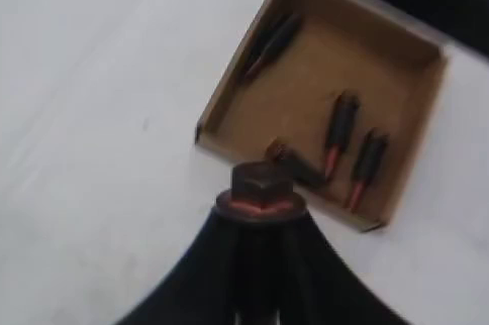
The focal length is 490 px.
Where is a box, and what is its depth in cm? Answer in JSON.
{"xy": [356, 45], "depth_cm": 43.7}
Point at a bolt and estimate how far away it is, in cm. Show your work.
Position in the image: (259, 183)
Endpoints: (231, 183), (292, 183)
Size in pixels = 292 - 231 = 61 px
True size ~ 1.3 cm
Distance = focal length * true size / size in pixels = 490 * 1.3 / 61 = 10.4 cm
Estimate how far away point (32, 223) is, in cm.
34.3
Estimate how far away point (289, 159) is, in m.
0.371
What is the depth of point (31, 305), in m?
0.326
